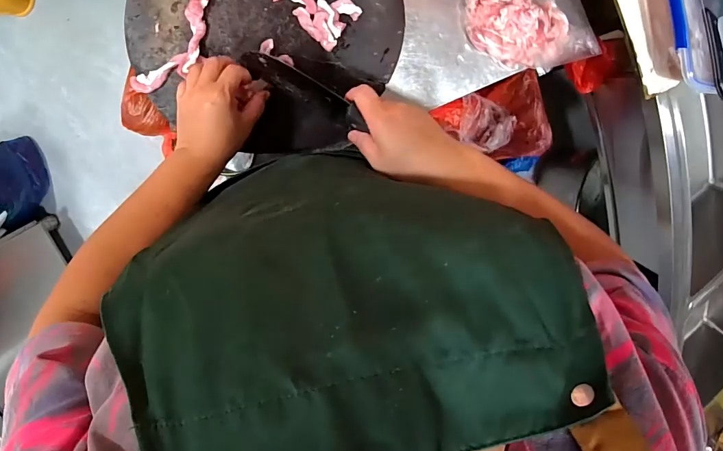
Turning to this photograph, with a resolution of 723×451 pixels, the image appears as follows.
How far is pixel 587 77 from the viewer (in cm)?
71.6

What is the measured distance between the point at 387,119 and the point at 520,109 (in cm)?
69.1

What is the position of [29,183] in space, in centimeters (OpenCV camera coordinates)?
(-107.7, -12.2, 106.6)

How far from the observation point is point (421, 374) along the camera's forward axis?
0.592 feet

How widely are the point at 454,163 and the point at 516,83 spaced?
66.2cm

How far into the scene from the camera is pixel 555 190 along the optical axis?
1.222 metres

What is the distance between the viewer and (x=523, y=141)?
938 millimetres

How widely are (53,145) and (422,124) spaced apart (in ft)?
4.497

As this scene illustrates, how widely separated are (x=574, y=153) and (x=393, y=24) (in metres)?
1.064

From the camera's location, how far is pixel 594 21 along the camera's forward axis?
0.961 m

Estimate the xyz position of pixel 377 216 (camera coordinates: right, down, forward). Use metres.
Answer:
(0.009, -0.005, 0.234)

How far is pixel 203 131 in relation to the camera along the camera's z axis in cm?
38.6

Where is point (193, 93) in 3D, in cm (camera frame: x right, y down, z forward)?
(-17.1, -13.7, 39.5)

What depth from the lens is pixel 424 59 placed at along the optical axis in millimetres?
530

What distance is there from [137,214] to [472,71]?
45.6 cm

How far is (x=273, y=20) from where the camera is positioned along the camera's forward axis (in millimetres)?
453

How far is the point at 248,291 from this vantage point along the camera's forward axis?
19.7cm
